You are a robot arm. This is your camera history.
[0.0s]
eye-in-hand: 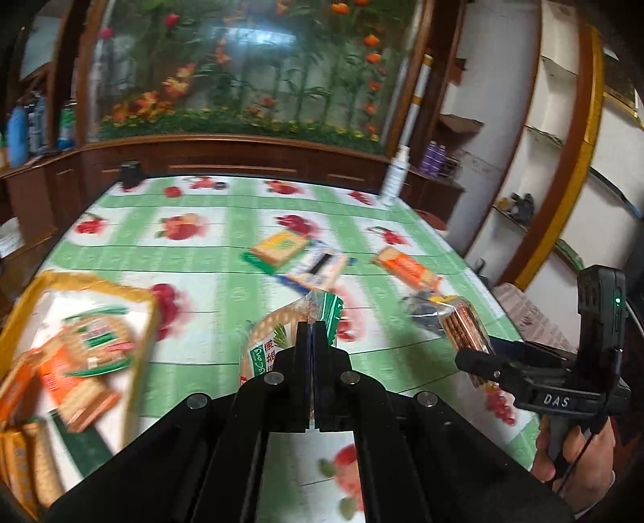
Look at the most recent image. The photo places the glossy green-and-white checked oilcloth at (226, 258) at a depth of 0.338 m.
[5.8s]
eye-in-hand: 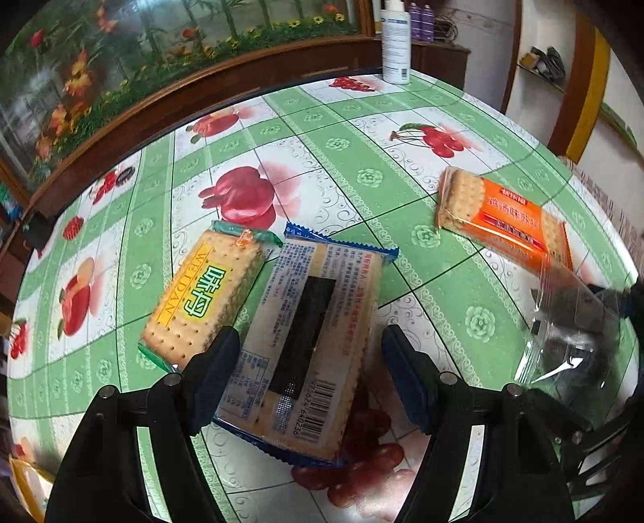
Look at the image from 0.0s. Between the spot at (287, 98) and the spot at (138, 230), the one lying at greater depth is the spot at (287, 98).
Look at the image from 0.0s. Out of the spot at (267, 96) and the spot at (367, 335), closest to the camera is the spot at (367, 335).
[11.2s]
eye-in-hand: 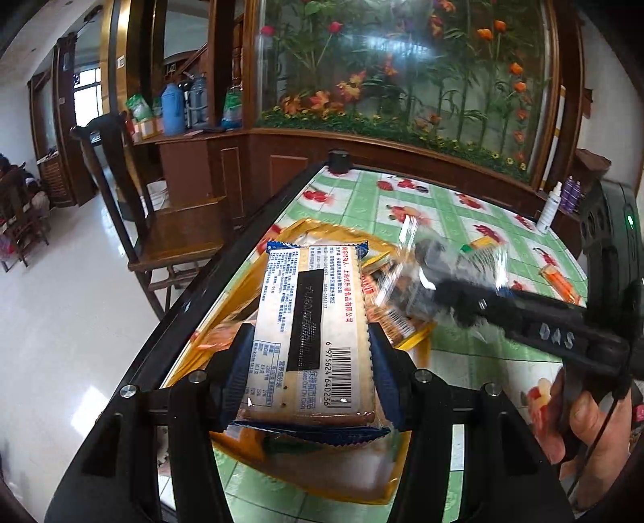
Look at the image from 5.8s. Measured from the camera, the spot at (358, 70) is 0.341 m away.
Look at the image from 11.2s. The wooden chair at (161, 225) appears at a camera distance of 0.891 m.
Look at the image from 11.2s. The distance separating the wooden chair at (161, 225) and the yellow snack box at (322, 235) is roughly 0.848 m.
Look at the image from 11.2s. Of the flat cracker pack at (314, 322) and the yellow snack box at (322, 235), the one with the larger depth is the yellow snack box.
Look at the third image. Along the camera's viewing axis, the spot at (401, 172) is 1.212 m out.
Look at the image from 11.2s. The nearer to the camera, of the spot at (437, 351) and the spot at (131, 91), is the spot at (437, 351).
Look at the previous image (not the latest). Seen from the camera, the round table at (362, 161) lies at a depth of 0.197 m.
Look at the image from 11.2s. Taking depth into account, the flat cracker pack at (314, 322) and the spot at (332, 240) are 0.235 m apart.
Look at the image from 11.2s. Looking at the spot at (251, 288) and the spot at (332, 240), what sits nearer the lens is the spot at (251, 288).
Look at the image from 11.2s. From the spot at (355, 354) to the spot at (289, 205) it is 0.369 m.
